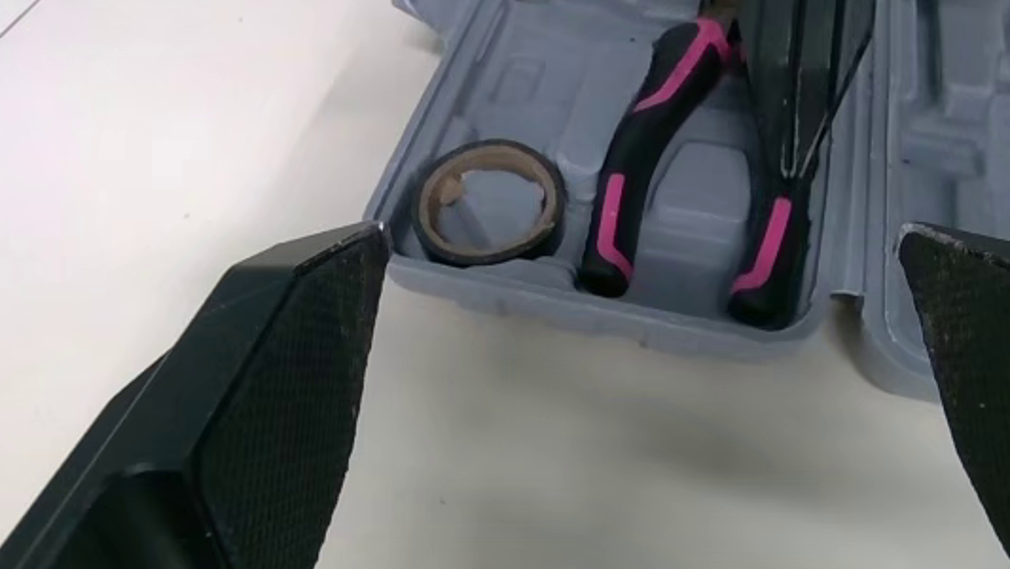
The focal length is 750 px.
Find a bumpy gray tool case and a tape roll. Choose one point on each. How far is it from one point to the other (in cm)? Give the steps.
Bumpy gray tool case: at (944, 137), depth: about 21.8 cm
Tape roll: at (438, 190), depth: about 21.5 cm
Gap in the image plane: about 14.9 cm
Depth gap = 21.8 - 21.5 = 0.3 cm
Distance = sqrt(gap in the image plane^2 + depth gap^2) = sqrt(14.9^2 + 0.3^2) = 14.9 cm
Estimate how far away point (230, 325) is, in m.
0.067
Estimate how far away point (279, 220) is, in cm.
22.1
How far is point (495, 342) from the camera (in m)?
0.193
